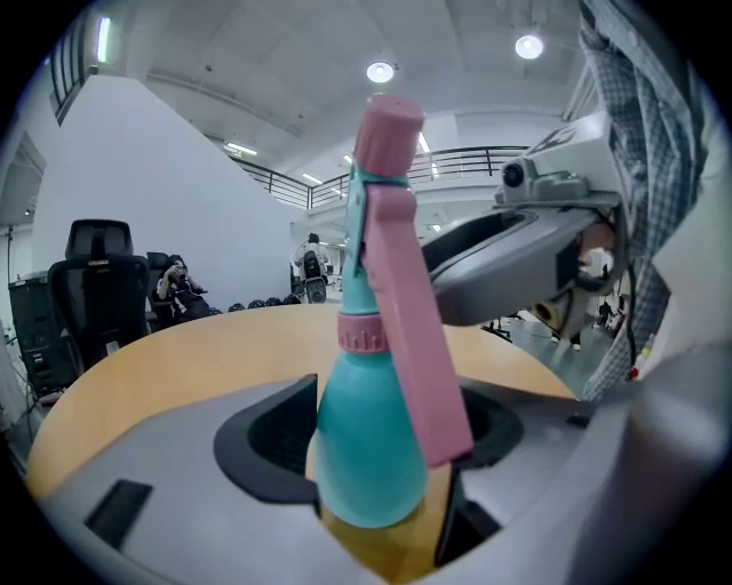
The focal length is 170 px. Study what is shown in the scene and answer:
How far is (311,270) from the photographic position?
249.7 centimetres

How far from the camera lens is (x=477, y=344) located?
0.355 meters

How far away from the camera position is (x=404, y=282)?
0.167 feet

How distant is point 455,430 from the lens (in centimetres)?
4.2

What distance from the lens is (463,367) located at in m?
0.268

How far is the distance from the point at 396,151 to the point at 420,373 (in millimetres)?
69

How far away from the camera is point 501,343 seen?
0.352 m

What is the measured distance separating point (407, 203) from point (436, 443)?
77 mm

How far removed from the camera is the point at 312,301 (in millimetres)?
2510

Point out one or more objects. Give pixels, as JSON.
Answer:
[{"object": "pink collar", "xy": [364, 334]}]

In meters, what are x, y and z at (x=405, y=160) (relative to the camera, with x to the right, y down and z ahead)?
(0.012, -0.044, 0.049)

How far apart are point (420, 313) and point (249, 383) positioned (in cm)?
27.8

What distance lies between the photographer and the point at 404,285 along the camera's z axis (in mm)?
51

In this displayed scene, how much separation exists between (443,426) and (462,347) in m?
0.363

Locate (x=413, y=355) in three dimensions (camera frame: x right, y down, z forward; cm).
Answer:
(1.3, 1.9, 4.8)
